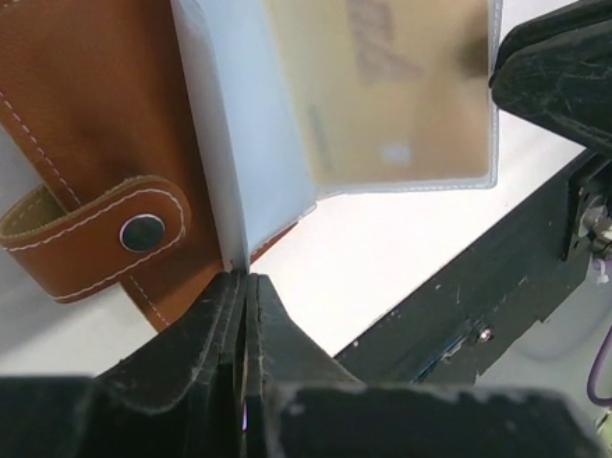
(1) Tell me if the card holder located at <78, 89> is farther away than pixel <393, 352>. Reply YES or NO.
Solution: NO
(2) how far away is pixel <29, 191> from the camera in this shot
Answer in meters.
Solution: Looks like 0.123 m.
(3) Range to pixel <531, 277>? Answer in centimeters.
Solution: About 35.7 cm.
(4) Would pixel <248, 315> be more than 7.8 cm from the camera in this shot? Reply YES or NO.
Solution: YES
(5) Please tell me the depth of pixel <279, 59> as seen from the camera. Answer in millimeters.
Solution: 140 mm.
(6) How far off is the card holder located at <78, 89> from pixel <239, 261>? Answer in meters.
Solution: It comes to 0.059 m.
